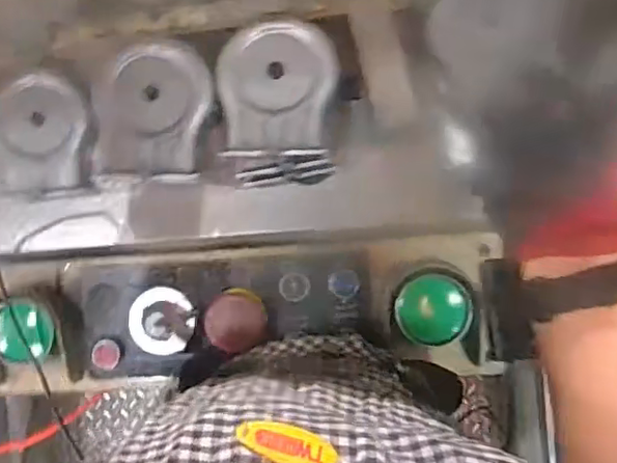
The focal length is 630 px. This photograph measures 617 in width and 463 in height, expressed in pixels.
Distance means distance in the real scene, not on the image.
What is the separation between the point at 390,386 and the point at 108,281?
0.323m

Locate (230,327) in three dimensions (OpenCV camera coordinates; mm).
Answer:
(-77, 94, 608)

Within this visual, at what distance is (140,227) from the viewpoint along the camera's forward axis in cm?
58.2

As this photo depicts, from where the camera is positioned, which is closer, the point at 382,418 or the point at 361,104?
the point at 382,418

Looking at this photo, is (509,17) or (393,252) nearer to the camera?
(509,17)

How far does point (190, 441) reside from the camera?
0.279m

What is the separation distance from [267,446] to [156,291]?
38.7 cm

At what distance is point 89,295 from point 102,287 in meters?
0.016

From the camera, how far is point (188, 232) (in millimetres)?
580

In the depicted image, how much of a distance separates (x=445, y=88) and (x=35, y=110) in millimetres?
373

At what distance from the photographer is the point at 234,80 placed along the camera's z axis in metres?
0.524

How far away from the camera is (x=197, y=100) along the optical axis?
515mm

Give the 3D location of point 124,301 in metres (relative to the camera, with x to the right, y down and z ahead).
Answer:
(-0.193, 0.074, 0.645)

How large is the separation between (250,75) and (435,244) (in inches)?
10.15

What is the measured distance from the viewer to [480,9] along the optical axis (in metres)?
0.518

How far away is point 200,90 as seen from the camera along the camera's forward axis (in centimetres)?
51.8

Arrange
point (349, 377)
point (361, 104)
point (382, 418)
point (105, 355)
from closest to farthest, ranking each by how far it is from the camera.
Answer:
1. point (382, 418)
2. point (349, 377)
3. point (361, 104)
4. point (105, 355)

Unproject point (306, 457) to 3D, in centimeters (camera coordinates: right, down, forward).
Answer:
(-0.1, 10.3, 28.3)

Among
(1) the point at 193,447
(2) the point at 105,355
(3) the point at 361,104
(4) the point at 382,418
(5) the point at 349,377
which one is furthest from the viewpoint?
(2) the point at 105,355

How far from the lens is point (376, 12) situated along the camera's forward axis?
1.731ft

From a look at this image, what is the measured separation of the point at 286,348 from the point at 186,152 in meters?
0.180

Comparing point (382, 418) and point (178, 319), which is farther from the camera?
point (178, 319)

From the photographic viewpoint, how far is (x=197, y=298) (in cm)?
64.4
